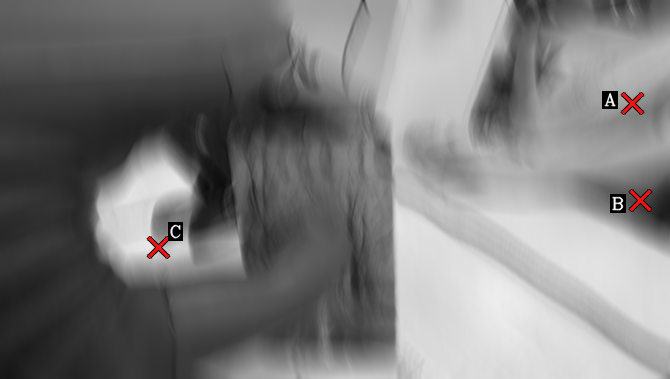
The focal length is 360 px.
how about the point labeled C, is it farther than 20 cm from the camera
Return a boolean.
true
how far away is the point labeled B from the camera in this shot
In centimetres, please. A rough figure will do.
56 cm
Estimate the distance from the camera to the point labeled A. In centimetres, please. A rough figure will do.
52 cm
